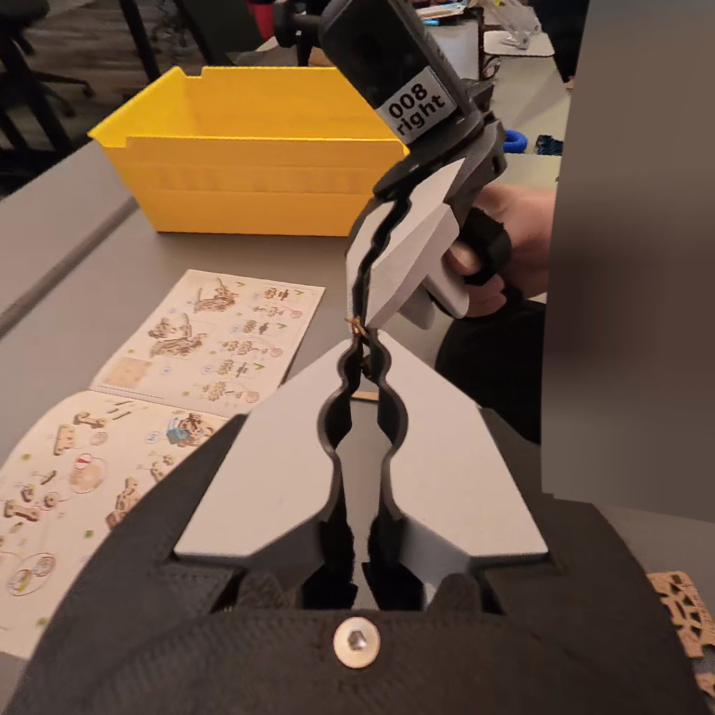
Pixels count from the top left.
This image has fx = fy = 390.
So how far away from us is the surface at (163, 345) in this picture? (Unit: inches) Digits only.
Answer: 12.9
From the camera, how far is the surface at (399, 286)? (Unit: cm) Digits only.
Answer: 15.5
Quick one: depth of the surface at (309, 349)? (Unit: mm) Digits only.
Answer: 323
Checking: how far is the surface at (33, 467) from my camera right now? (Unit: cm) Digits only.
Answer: 24.6
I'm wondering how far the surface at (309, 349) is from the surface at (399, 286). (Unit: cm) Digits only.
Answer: 17.9
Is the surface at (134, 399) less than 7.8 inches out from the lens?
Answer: No.
